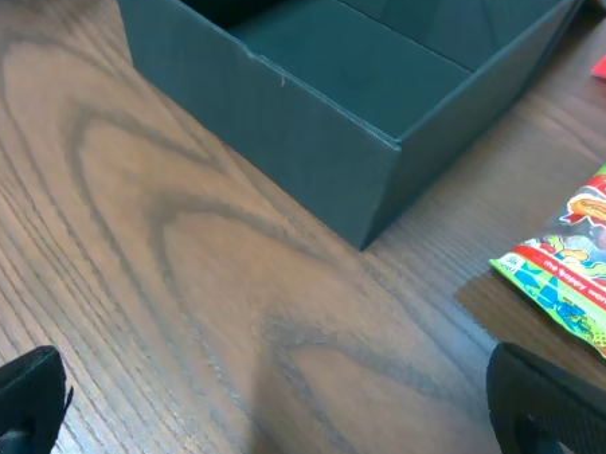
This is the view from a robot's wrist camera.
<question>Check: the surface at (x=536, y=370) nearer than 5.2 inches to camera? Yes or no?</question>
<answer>Yes</answer>
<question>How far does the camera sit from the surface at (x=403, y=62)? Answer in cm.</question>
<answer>32.4</answer>
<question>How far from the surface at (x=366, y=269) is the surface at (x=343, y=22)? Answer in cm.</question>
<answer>21.8</answer>
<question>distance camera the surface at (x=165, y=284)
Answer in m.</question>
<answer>0.213</answer>
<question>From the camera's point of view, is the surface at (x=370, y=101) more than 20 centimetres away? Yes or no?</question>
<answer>Yes</answer>
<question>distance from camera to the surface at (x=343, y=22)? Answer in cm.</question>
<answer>34.5</answer>
